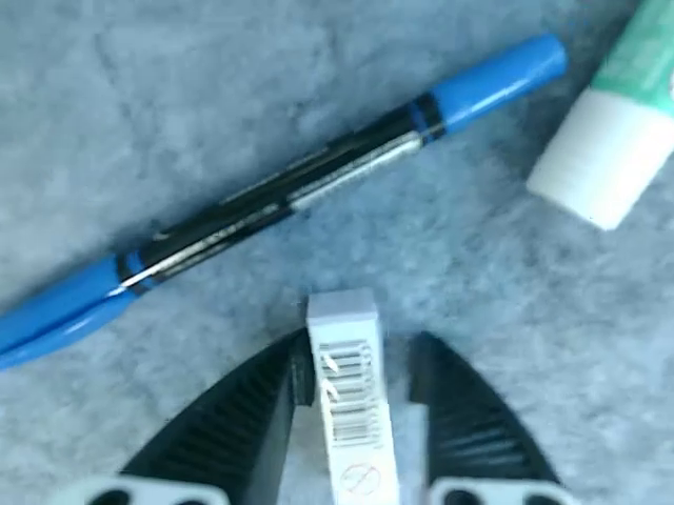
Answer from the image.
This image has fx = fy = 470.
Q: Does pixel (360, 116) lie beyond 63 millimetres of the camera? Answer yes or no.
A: yes
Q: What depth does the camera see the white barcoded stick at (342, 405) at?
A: 109 millimetres
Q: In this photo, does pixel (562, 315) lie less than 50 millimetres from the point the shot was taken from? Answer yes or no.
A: no
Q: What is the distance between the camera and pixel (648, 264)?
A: 113 millimetres
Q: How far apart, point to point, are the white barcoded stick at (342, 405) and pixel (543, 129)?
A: 76 millimetres
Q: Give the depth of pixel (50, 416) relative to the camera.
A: 122 millimetres
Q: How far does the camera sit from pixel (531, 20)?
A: 96 millimetres
